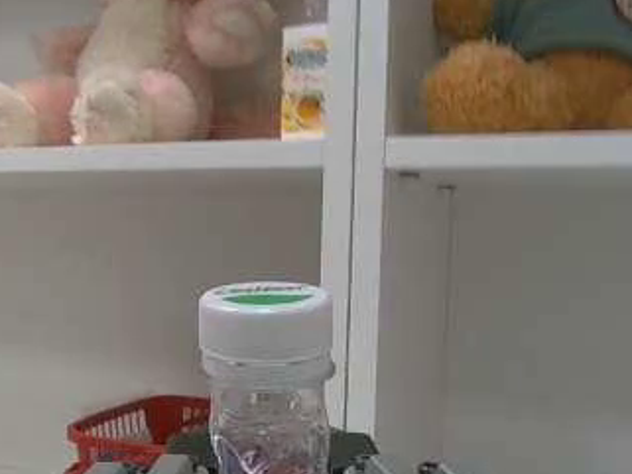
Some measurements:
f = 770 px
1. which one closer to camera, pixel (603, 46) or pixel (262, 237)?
pixel (603, 46)
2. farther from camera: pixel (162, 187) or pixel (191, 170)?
pixel (162, 187)
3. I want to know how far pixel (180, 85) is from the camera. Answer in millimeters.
605mm
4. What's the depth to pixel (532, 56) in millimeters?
554mm
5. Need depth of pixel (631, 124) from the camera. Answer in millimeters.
499mm
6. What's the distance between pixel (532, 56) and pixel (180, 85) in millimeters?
260mm
